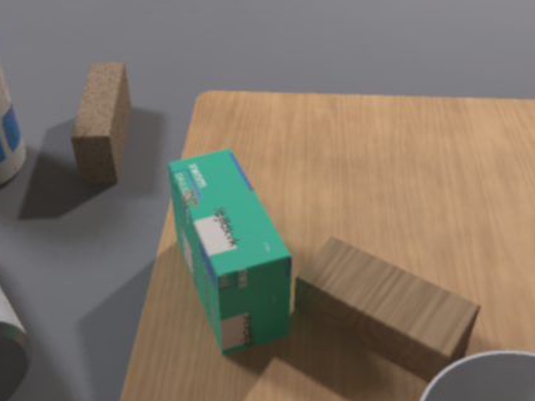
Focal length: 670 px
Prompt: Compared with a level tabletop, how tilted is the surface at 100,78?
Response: around 0°

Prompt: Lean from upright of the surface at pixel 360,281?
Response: around 90°

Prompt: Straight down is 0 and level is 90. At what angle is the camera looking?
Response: around 47°

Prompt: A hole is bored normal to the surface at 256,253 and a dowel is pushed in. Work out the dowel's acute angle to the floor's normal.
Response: around 0°

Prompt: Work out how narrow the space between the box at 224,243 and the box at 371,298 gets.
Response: around 1cm

